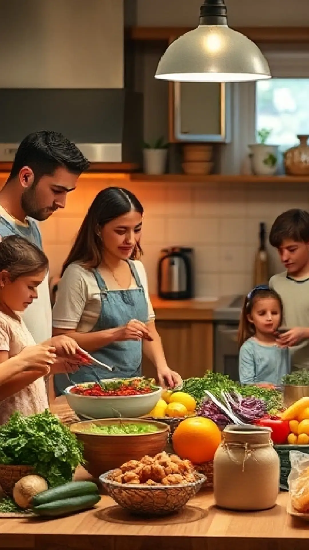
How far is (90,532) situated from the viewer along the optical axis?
2.04 metres

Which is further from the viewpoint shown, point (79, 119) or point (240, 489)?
point (79, 119)

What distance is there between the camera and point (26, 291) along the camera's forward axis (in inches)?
107

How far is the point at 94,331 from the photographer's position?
361 cm

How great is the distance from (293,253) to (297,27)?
6.05 feet

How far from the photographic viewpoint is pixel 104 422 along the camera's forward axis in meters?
2.49

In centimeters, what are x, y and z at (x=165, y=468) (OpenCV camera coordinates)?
(2, 40, 215)

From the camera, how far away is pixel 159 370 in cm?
348

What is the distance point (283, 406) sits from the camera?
2945mm

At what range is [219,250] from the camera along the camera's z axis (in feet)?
19.6

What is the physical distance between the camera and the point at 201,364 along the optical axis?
526 cm

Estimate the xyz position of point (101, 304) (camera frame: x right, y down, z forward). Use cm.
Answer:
(-19, 10, 364)

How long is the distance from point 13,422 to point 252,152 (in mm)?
3713

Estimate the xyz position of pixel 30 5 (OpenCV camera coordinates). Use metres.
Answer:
(-0.65, -1.40, 5.37)

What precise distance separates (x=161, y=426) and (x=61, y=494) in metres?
0.37

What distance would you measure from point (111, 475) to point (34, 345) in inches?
22.3

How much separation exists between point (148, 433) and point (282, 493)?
0.34 m

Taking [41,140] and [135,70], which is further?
[135,70]

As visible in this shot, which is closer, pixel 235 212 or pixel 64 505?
pixel 64 505

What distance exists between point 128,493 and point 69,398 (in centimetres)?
61

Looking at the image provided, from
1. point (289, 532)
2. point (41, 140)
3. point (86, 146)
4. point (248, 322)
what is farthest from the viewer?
point (86, 146)

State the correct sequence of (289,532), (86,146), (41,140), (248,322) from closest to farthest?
(289,532) < (41,140) < (248,322) < (86,146)

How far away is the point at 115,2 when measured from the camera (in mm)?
5367
